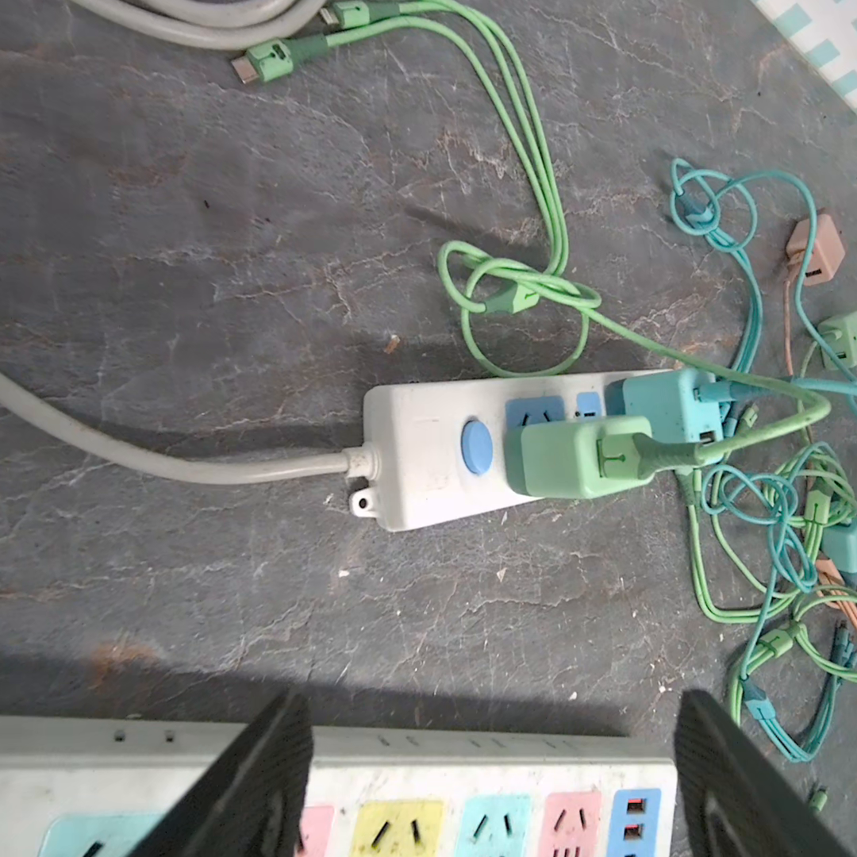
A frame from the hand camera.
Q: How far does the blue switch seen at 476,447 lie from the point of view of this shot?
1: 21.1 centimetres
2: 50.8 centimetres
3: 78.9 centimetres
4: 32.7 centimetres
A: 1: 21.1 centimetres
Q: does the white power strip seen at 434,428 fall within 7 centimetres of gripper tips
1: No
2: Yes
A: 1: No
